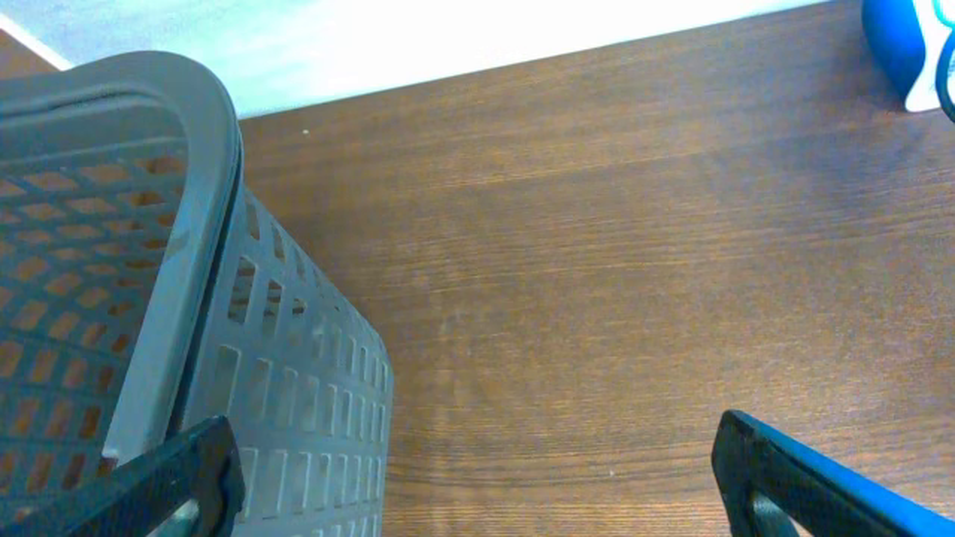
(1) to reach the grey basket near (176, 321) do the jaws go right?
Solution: nope
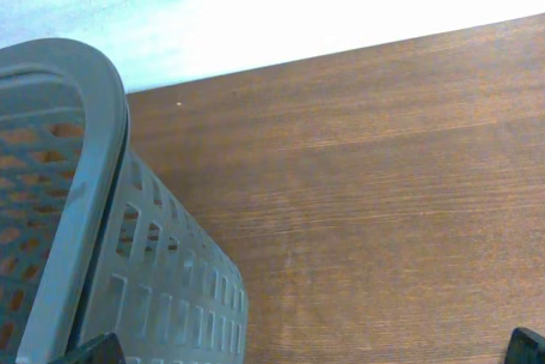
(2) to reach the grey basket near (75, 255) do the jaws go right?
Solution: nope
